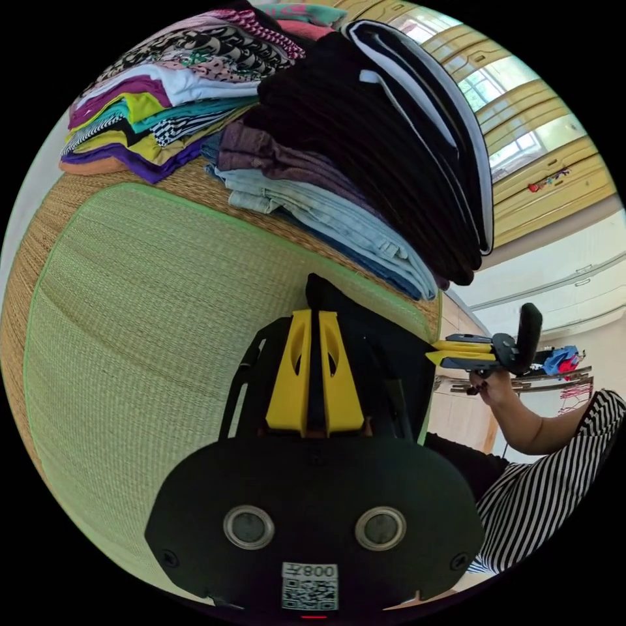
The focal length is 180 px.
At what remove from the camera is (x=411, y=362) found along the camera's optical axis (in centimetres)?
31.0

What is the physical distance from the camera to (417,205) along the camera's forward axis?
18.8cm

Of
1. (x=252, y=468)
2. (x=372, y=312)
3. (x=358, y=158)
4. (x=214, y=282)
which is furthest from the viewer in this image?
(x=372, y=312)

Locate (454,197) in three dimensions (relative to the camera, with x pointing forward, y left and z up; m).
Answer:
(0.160, -0.173, 0.154)

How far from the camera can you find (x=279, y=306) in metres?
0.239

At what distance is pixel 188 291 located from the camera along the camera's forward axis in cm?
19.3

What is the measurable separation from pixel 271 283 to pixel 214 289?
76 millimetres

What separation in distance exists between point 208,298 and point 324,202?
0.616 ft

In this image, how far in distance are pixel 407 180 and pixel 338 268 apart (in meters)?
0.166

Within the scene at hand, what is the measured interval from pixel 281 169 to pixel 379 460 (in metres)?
0.251

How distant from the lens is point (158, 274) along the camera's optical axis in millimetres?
177

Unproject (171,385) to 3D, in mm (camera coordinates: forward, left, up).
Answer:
(165, 169, -77)

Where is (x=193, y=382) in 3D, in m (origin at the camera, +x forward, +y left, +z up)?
(0.178, 0.144, -0.073)

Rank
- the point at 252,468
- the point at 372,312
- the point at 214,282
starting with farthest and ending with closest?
the point at 372,312, the point at 214,282, the point at 252,468

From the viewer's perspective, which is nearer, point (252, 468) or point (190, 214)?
point (252, 468)

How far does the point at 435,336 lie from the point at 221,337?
0.422 metres

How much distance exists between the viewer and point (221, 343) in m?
0.201

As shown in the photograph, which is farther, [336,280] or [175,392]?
[336,280]

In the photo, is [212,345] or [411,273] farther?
[411,273]

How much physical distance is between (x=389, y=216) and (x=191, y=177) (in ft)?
1.066

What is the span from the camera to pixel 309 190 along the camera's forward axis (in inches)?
7.53

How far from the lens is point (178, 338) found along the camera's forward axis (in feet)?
0.588

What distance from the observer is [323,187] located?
18.8 cm
